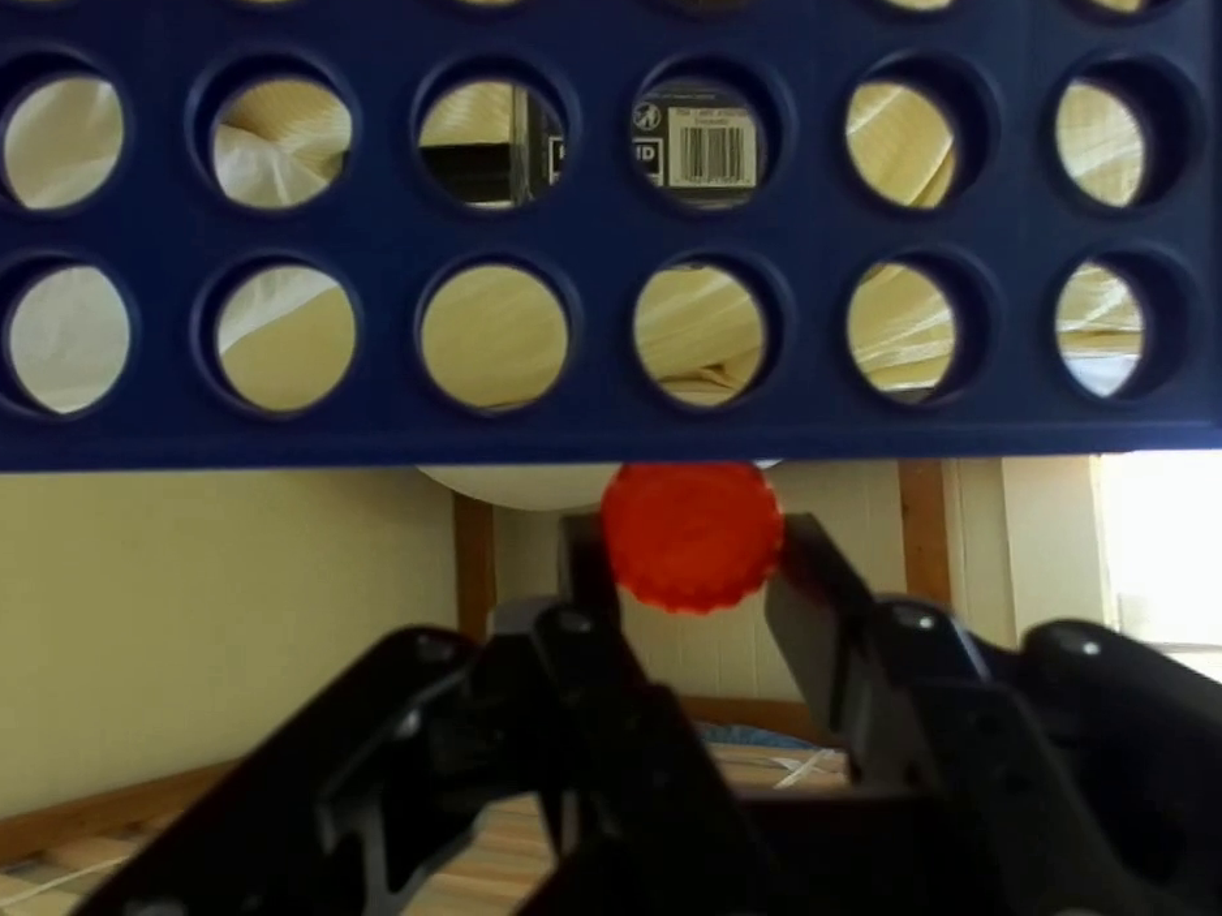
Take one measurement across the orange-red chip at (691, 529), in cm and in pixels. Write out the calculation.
Physical span ≈ 2.5 cm
Opposite edges: (691, 464), (691, 611)
Span in the image = 611 − 464 = 147 px
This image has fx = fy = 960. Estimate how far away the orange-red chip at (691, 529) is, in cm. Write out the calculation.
Distance = focal length × physical span / span in the image = 960 × 2.5 / 147 = 16.3 cm
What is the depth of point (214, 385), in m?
0.164
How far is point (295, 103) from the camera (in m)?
0.494
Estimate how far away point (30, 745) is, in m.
1.376
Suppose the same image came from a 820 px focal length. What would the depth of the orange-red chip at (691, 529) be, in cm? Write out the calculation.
Distance = focal length × physical span / span in the image = 820 × 2.5 / 147 = 13.9 cm
